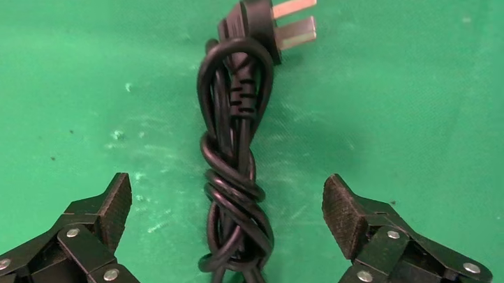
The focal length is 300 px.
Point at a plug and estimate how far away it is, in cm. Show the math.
Position in the image: (250, 21)
Edge pixels: (218, 31), (315, 31)
Apparent size = 315 - 218 = 97 px
Actual size ~ 4.7 cm
Depth = focal length * actual size / apparent size = 300 * 4.7 / 97 = 14.5 cm
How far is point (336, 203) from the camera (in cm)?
14.1
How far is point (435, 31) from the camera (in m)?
0.162
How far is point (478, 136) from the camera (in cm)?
17.2
